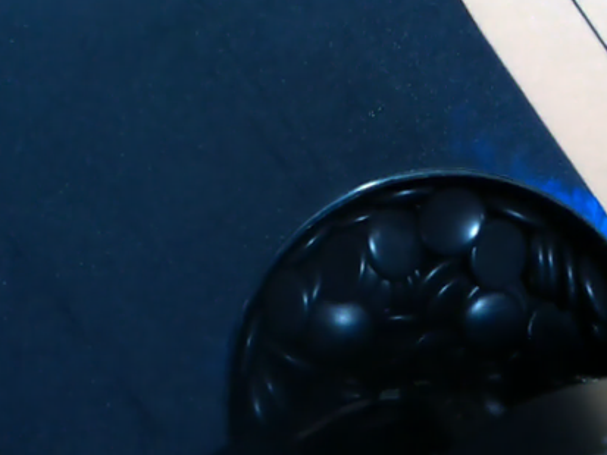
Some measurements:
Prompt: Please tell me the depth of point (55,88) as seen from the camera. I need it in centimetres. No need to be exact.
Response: 25 centimetres, roughly.

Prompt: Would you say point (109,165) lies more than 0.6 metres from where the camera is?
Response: No.

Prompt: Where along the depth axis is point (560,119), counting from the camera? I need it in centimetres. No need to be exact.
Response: Approximately 24 centimetres.

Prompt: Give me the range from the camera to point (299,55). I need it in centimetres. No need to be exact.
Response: Around 24 centimetres.

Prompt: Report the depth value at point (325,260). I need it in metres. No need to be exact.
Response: It's about 0.20 metres away.

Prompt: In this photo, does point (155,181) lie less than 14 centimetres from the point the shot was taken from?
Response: No.

